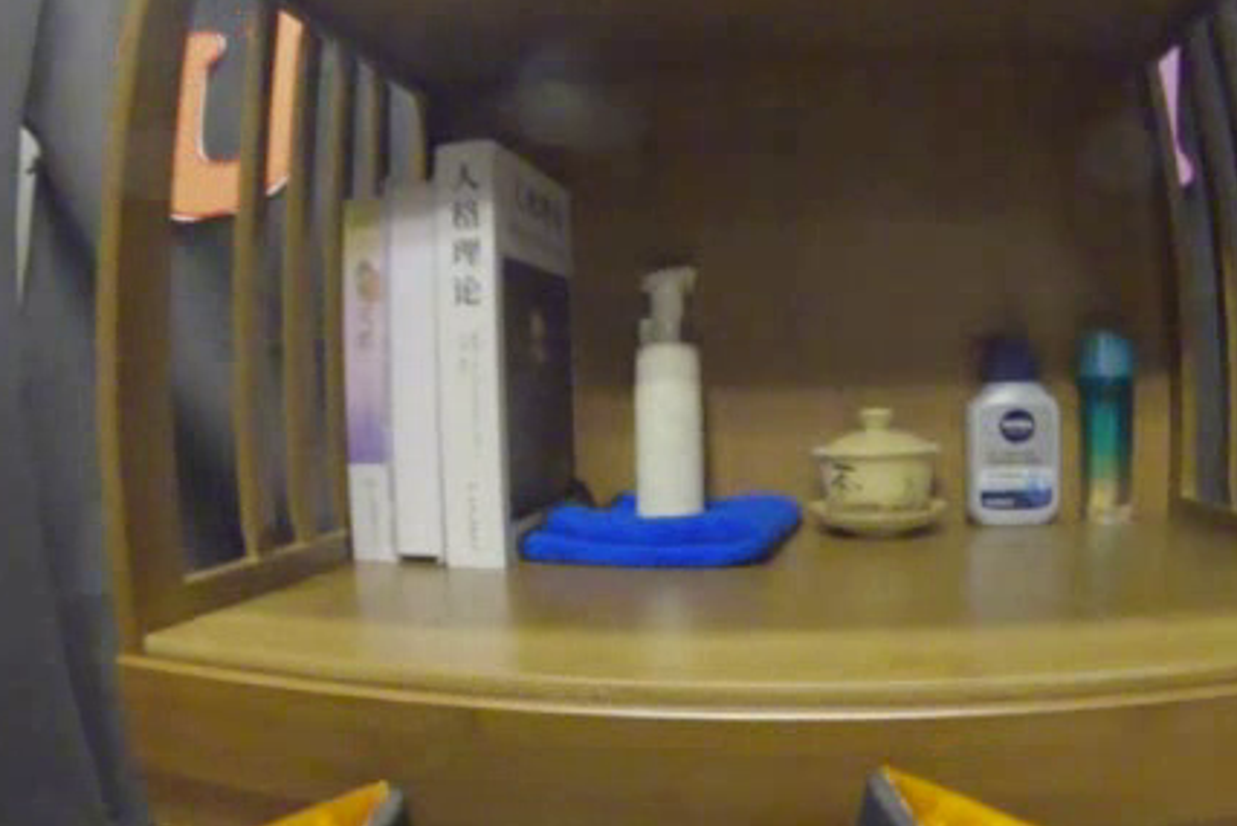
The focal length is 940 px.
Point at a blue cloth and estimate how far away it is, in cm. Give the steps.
Pixel: (734, 534)
Edges: (531, 530), (792, 530)
Span in pixels = 792 − 531 = 261 px
Physical span ≈ 14.4 cm
Distance = focal length × physical span / span in pixels = 940 × 14.4 / 261 = 51.9 cm
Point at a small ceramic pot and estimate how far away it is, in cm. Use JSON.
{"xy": [876, 462], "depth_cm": 53.7}
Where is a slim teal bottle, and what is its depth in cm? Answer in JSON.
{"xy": [1108, 360], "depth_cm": 54.7}
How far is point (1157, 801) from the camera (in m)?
0.25
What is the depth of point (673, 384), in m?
0.59
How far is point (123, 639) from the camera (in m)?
0.33
